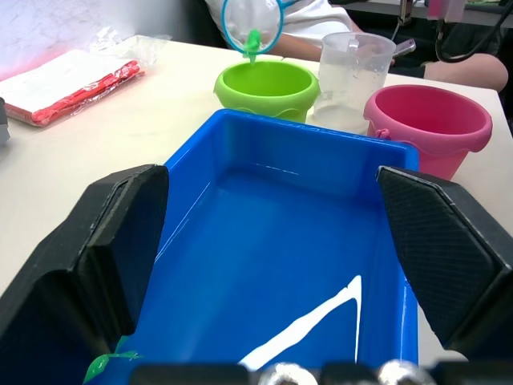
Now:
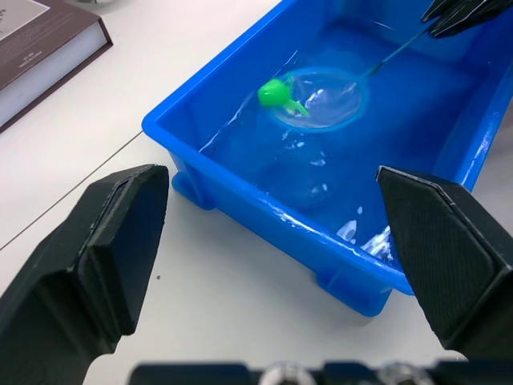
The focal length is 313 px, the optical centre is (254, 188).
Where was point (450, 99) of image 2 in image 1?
[357, 241]
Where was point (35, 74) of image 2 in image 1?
out of view
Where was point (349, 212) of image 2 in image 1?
out of view
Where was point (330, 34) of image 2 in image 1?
[223, 181]
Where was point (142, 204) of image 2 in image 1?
on the gripper
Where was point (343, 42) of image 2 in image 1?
[237, 188]
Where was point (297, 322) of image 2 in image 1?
out of view
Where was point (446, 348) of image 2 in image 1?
on the gripper
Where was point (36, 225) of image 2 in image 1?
out of view
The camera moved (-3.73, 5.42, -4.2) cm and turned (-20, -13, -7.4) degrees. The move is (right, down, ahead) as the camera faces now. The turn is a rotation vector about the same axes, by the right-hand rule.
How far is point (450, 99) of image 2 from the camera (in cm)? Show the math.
Same point in image 1: (357, 241)
Lens distortion: too large to triangulate
Estimated depth ~ 28.6 cm
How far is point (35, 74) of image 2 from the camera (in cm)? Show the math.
Same point in image 1: out of view, so can't triangulate
Estimated depth ~ 33.8 cm
